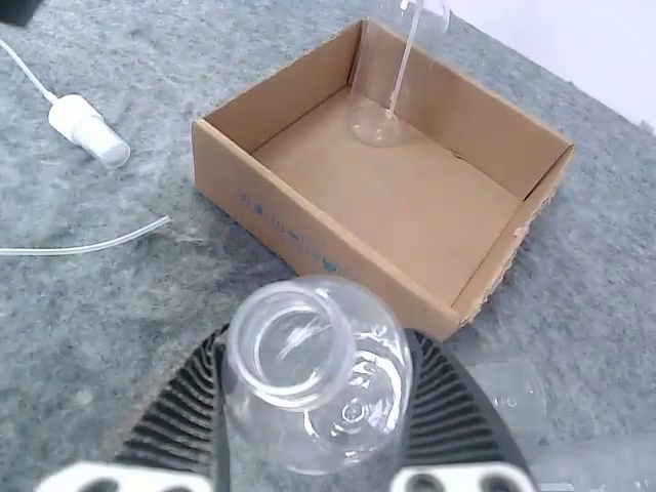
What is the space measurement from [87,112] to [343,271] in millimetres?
196

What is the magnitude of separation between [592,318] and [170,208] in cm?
26.5

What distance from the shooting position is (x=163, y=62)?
14.09 inches

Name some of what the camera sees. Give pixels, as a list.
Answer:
- uncapped clear bottle (313, 379)

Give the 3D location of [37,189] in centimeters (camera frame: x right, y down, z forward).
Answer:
(-16.8, -3.3, 27.5)

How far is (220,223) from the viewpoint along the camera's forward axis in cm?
27.9

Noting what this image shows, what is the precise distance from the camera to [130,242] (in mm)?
261

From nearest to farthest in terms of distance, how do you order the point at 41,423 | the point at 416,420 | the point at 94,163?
1. the point at 416,420
2. the point at 41,423
3. the point at 94,163

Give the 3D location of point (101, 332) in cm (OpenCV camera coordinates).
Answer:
(-11.0, 4.3, 23.1)

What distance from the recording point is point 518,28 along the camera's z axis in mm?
448

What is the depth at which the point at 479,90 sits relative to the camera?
0.31 meters

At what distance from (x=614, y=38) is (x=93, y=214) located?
1.452 feet

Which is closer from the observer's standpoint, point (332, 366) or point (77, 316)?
point (332, 366)

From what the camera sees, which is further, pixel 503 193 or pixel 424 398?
pixel 503 193

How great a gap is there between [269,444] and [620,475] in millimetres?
213

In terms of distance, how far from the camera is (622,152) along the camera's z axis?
38.9cm

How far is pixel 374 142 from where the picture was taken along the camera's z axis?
337mm

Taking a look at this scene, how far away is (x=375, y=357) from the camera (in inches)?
4.68
